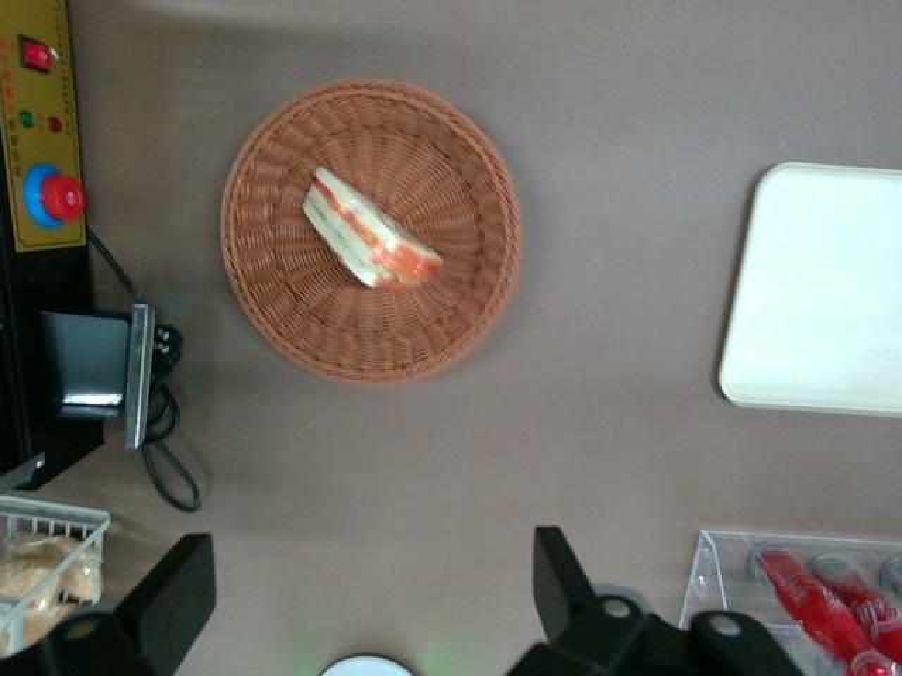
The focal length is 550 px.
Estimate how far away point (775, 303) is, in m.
0.609
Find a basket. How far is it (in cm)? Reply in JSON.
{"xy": [282, 303], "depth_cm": 57.7}
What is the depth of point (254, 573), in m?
0.693
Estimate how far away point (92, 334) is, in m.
0.539
